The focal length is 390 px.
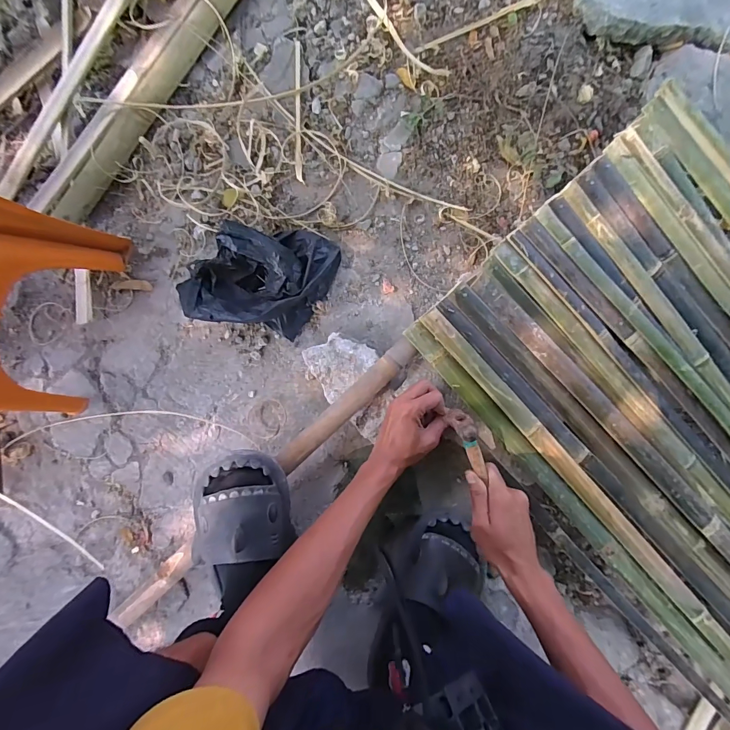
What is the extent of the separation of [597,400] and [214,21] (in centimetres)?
83.4

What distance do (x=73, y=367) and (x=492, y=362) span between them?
2.268 feet

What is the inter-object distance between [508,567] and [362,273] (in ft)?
1.56

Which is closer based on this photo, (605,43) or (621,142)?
(621,142)

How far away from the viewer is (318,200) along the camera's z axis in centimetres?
65.9

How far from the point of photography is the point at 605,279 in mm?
578

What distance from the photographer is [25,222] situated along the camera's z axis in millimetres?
503

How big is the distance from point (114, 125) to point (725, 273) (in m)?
0.98

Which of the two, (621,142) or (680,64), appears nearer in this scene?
(621,142)

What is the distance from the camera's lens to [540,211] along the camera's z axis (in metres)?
0.58

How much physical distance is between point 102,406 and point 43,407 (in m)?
0.08

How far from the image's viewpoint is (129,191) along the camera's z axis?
2.169 feet

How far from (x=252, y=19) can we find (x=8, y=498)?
0.90 metres

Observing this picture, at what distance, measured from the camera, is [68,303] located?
66.3cm

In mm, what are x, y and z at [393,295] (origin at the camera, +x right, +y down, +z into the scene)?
(47, -118, 649)

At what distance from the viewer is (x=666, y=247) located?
59.3cm

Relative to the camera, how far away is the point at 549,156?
648 mm

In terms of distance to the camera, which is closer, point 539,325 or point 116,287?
point 539,325

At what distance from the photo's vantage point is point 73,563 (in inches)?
25.40

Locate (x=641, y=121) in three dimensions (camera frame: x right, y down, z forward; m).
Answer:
(0.421, -0.370, 0.587)

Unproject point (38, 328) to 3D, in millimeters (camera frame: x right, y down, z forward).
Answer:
(-560, -63, 662)
